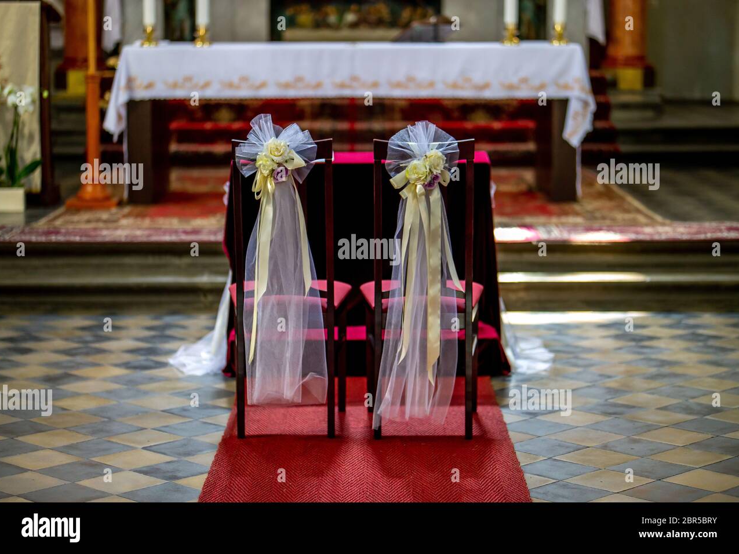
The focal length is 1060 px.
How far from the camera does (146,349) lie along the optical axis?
5.27 metres

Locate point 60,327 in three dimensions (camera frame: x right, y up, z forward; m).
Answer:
(-1.66, -0.27, 5.69)

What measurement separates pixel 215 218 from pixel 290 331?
3242 millimetres

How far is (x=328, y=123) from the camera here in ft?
30.7

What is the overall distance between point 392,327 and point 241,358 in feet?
1.95

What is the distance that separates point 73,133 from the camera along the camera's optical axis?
10187mm

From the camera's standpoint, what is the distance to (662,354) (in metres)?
5.14

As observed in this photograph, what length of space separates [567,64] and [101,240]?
10.9 feet

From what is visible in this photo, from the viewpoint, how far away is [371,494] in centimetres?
348

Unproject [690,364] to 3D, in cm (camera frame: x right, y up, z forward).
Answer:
(151, -41, 498)

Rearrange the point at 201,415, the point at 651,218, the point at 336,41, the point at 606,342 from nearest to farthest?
the point at 201,415, the point at 606,342, the point at 651,218, the point at 336,41

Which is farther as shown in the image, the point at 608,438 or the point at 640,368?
the point at 640,368

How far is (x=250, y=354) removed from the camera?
13.3 feet

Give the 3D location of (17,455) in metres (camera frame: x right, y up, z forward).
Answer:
(-1.27, -0.65, 3.84)

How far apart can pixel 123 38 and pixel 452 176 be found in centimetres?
567

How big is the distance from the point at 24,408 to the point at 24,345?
103 cm

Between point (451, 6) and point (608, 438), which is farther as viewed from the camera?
point (451, 6)

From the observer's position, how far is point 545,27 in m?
10.7

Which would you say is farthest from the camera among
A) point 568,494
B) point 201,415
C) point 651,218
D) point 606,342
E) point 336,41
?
point 336,41

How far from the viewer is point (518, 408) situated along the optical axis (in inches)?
173

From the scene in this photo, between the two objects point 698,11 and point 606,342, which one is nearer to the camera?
point 606,342

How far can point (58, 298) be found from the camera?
609cm

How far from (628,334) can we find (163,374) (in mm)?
2381
